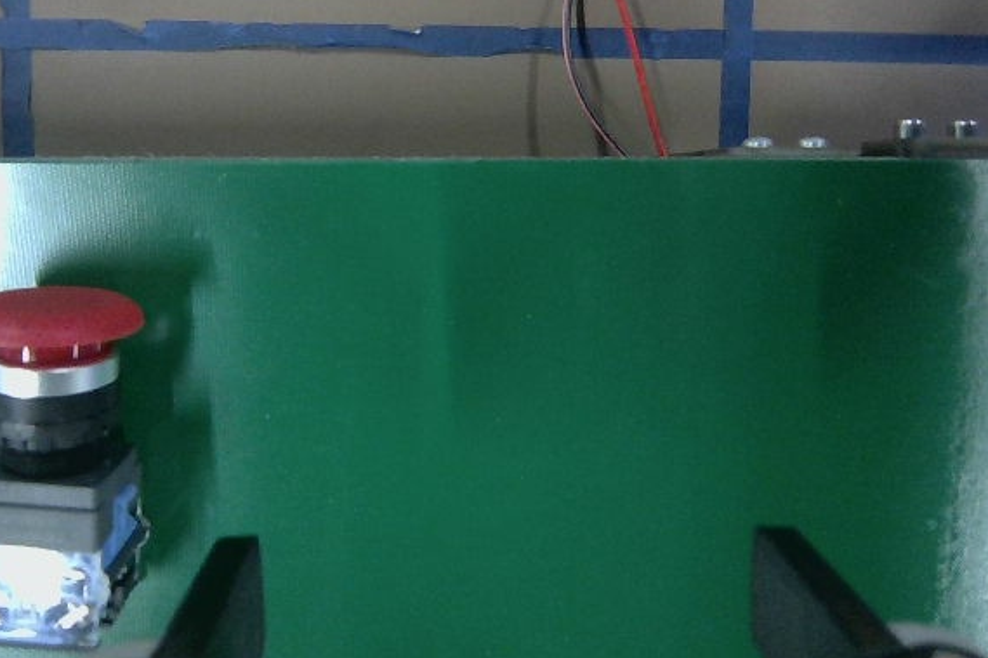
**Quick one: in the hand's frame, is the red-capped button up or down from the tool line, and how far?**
up by 4.1 centimetres

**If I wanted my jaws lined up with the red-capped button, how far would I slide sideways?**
left by 9.8 centimetres

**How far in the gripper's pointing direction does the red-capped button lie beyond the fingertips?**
2.1 centimetres

